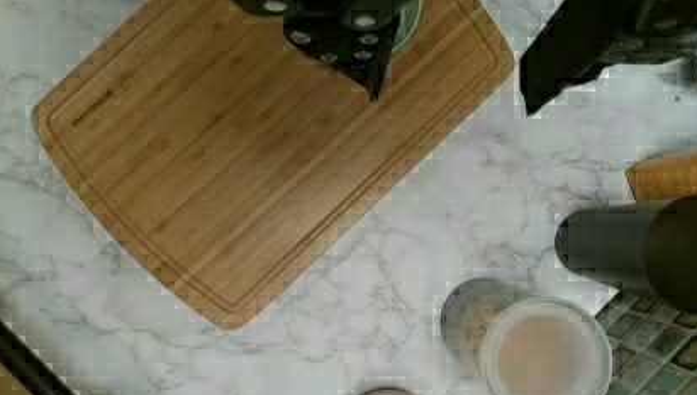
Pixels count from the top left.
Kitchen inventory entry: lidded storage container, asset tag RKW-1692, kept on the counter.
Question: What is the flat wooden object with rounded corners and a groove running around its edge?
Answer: It is a cutting board.

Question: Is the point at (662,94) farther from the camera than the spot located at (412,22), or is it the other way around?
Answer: The point at (662,94), it's more distant.

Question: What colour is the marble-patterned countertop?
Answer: White with grey veins

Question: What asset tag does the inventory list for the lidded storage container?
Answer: The lidded storage container's asset tag is RKW-1692.

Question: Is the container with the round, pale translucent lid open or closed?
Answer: Closed

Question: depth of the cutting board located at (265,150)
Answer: Its depth is about 0.520 m.

